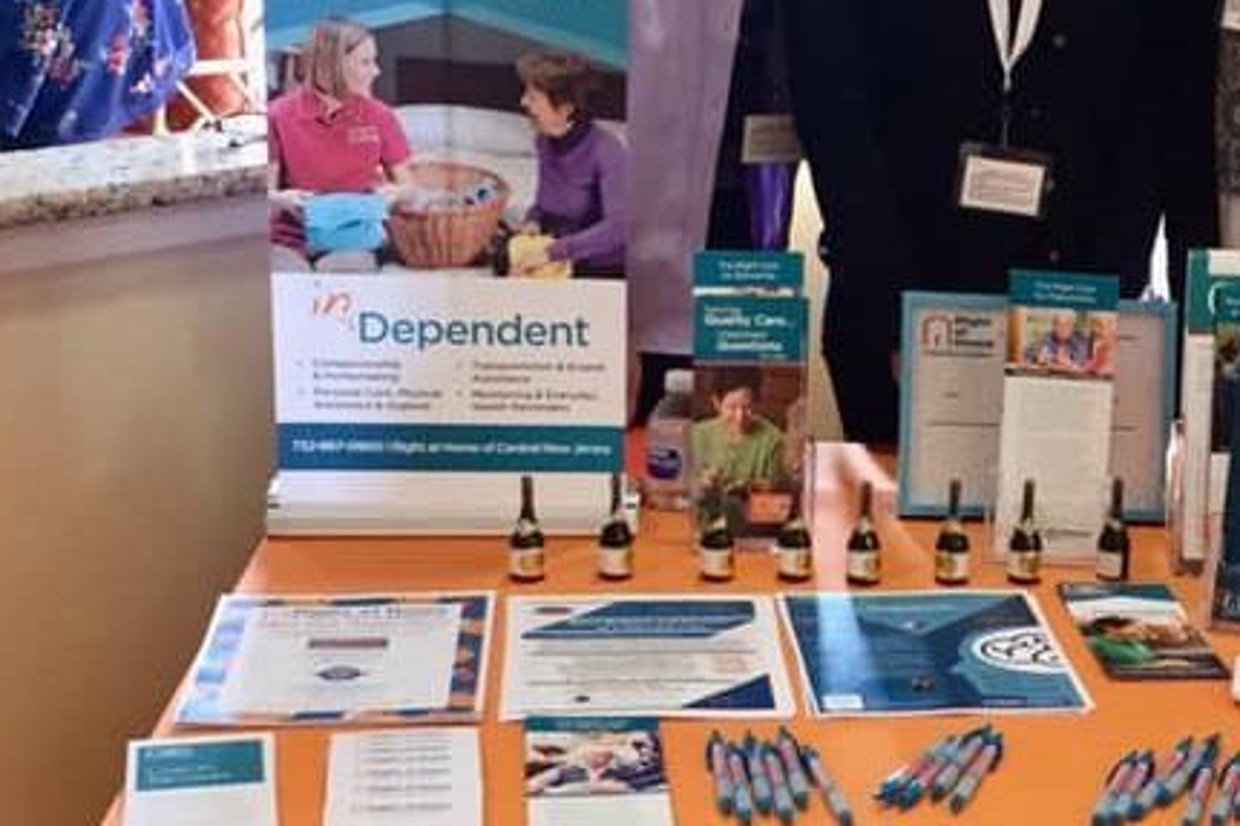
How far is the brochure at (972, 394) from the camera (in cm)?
175.4
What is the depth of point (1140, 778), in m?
1.326
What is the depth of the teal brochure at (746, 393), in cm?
168.0
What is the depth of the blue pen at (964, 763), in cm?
135.5
